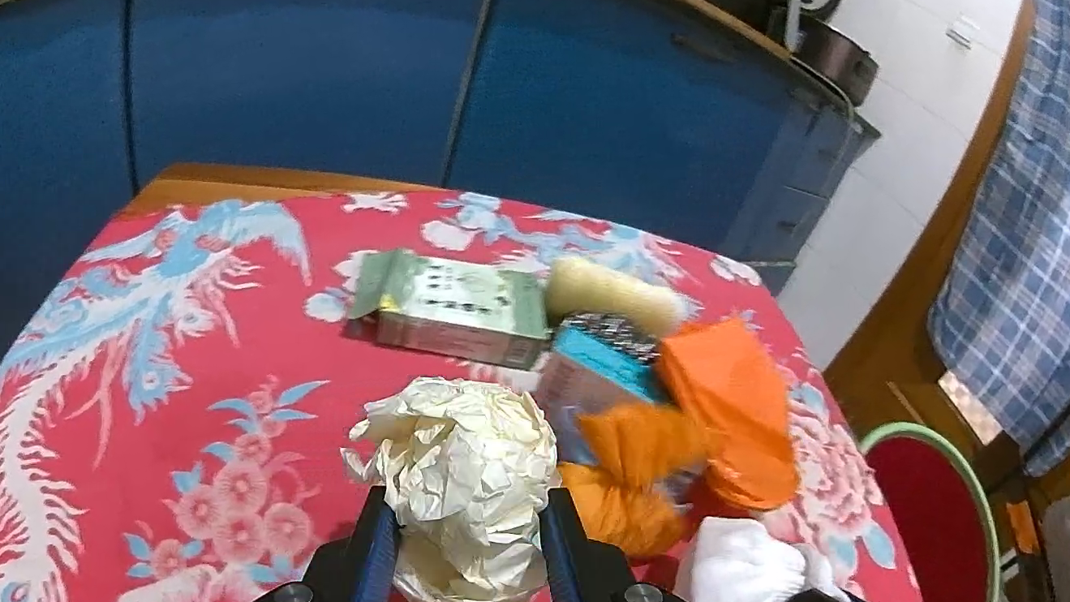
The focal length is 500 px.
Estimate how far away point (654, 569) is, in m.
0.202
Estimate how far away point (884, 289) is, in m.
1.078
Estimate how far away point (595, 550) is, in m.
0.094
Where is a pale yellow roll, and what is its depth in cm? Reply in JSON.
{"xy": [608, 294], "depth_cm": 26.8}
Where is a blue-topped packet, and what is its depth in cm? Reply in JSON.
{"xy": [598, 355], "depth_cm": 21.7}
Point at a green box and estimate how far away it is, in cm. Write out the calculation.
Position in the image: (453, 307)
Edges: (356, 290), (546, 325)
Size in the image = √((546 − 356)² + (325 − 290)²) = 193 px
Real size ≈ 10.3 cm
Distance = focal length × real size / size in the image = 500 × 10.3 / 193 = 26.7 cm
